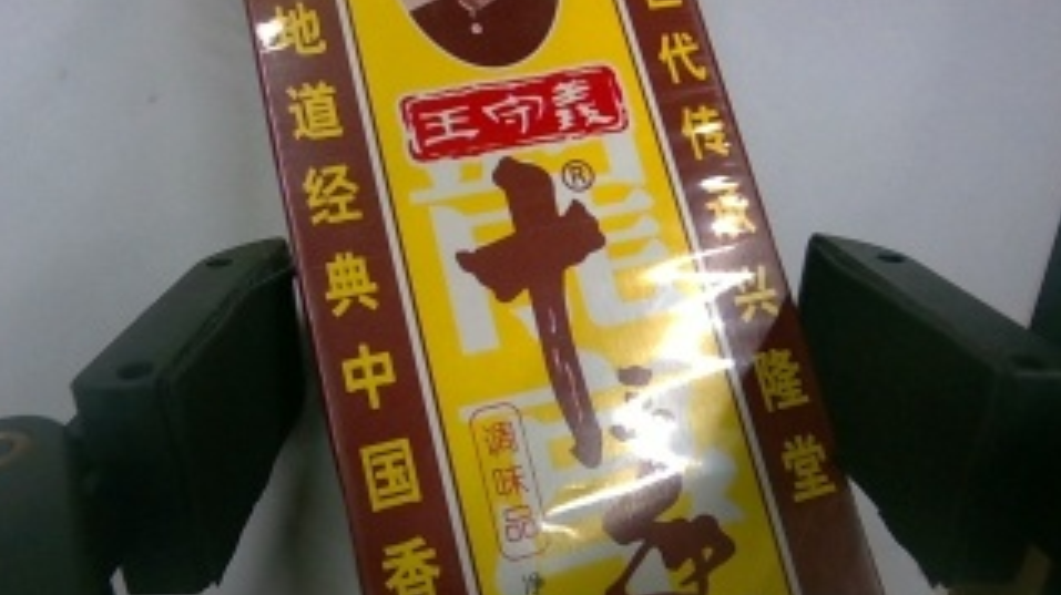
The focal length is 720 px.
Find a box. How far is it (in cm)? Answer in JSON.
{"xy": [613, 550], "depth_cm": 8.1}
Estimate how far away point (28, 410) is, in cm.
9.6
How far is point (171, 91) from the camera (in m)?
0.109
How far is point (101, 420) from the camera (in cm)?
6.1
